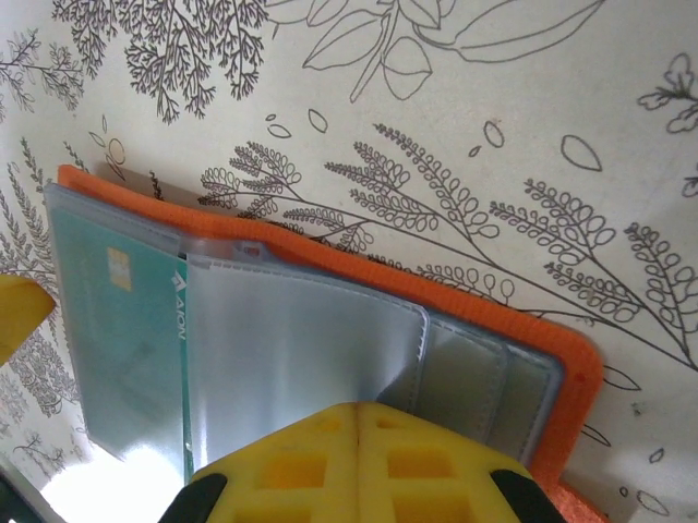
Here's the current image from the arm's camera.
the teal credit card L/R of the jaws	left
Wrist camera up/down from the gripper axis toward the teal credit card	up
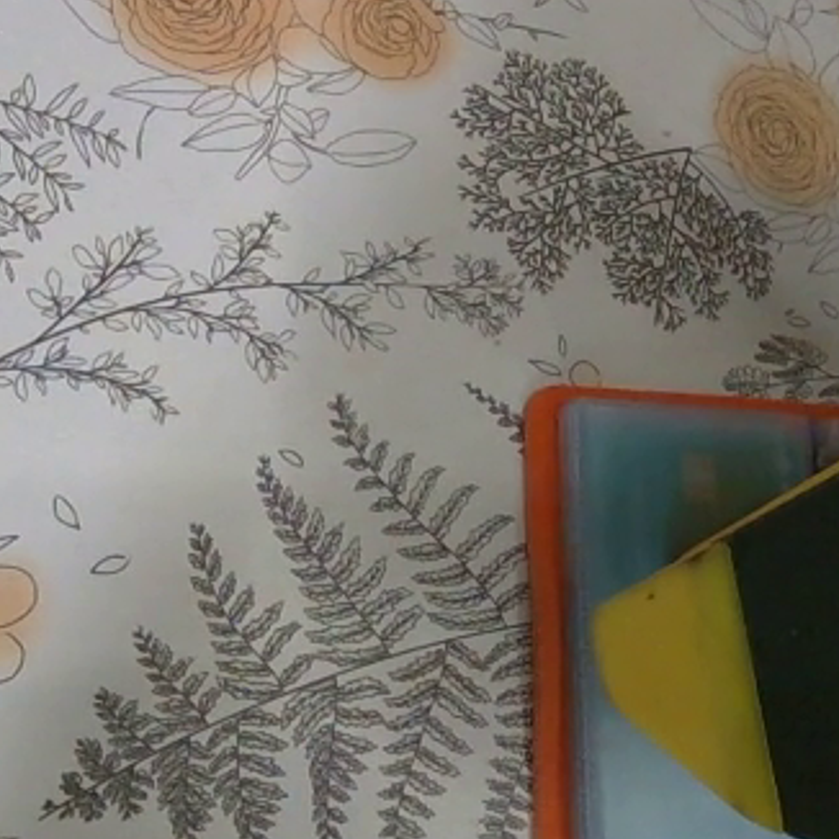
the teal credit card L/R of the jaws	right
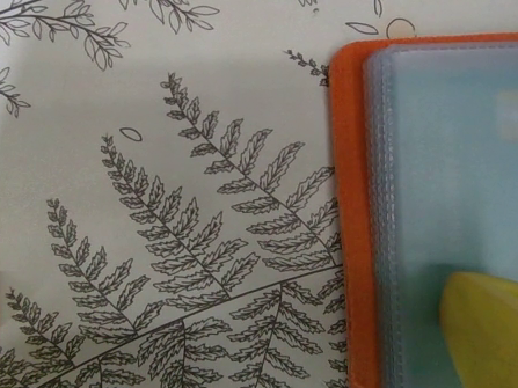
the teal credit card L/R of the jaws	right
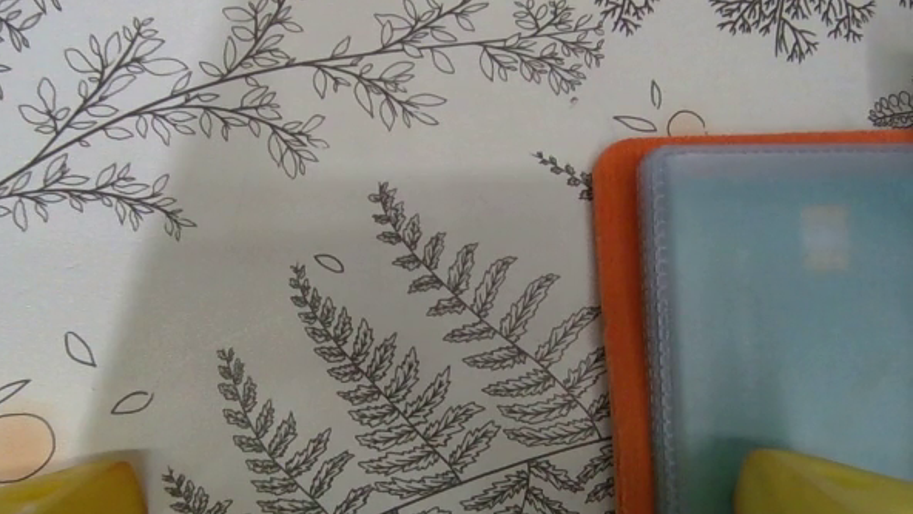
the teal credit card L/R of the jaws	right
